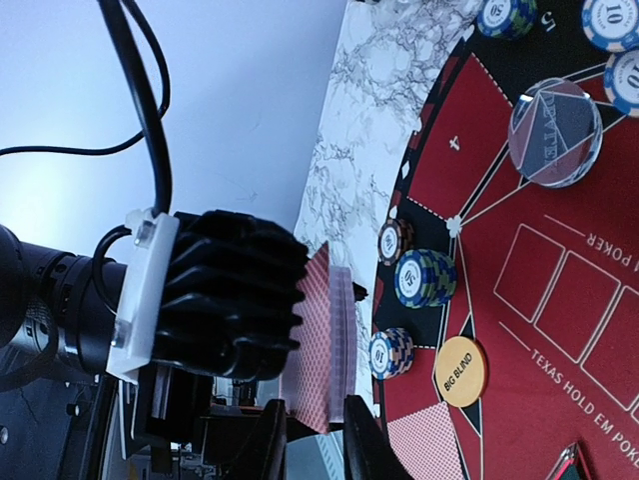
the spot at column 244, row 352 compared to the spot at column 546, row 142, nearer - the spot at column 244, row 352
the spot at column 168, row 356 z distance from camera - 66 mm
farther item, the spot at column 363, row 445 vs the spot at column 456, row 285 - the spot at column 456, row 285
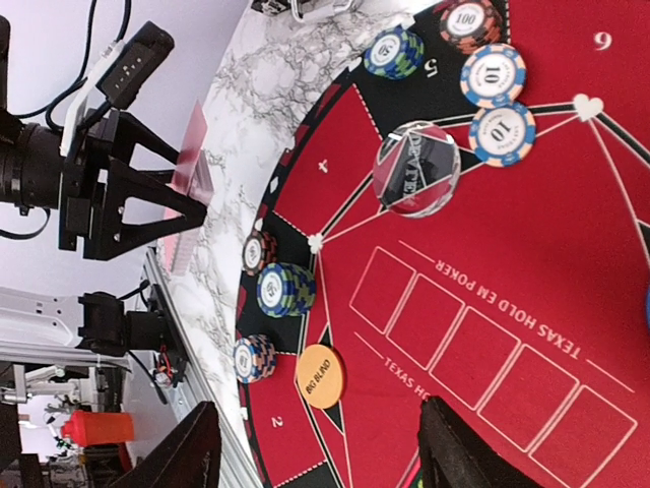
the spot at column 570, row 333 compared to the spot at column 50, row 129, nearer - the spot at column 570, row 333
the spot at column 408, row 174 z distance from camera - 207 mm
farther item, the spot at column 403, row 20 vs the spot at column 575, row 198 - the spot at column 403, row 20
